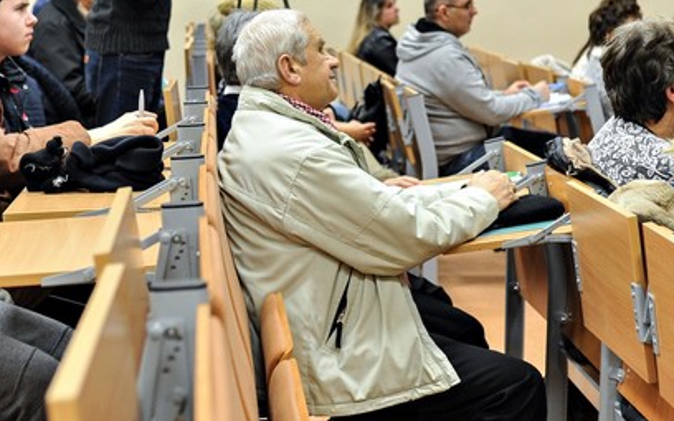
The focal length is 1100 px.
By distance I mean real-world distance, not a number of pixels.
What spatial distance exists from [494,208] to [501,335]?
5.36ft

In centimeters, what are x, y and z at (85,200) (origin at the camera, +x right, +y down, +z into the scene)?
(-55, -2, 236)

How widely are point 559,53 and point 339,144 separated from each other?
5.45 m

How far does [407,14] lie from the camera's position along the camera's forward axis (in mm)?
7134

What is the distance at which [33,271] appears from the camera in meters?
1.78

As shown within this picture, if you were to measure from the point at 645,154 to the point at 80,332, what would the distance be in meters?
1.92

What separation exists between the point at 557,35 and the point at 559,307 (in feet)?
17.0

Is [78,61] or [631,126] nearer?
[631,126]

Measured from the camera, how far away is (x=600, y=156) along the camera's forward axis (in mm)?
2556

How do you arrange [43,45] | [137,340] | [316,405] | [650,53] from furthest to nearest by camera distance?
[43,45]
[650,53]
[316,405]
[137,340]

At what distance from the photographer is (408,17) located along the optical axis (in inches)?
281

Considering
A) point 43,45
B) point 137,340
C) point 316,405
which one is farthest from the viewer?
point 43,45

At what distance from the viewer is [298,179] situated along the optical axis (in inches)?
80.6

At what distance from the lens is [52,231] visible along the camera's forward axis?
6.83ft

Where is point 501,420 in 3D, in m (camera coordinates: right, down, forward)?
(0.31, 0.40, 2.14)

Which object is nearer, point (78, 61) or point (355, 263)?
point (355, 263)

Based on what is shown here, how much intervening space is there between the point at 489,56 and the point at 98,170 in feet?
12.2

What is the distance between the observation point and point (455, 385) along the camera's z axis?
6.99ft

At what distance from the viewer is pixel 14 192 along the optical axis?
2.66 metres

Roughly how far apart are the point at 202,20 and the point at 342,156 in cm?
503

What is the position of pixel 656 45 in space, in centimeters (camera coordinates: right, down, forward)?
(72, -37, 251)

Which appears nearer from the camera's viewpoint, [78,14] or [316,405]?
[316,405]

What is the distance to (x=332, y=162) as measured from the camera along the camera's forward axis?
2.06m
